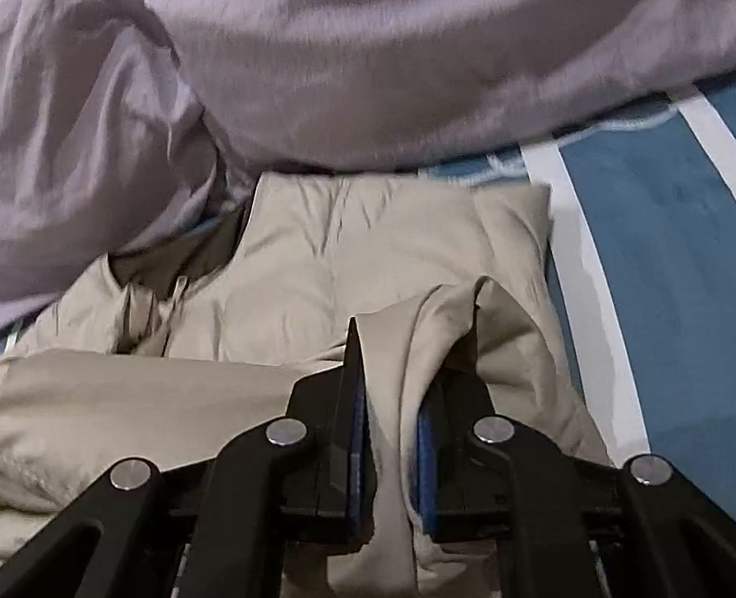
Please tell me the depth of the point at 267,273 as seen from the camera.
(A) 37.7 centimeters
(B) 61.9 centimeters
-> (A) 37.7 centimeters
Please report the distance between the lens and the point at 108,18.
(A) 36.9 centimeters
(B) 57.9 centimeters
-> (A) 36.9 centimeters
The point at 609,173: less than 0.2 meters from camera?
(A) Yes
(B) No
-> (B) No
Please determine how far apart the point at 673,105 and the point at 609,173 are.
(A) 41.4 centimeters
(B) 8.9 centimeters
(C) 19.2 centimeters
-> (B) 8.9 centimeters
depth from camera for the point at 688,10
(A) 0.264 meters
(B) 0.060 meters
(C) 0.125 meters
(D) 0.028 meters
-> (A) 0.264 meters
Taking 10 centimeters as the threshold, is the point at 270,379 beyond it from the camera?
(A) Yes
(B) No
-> (A) Yes
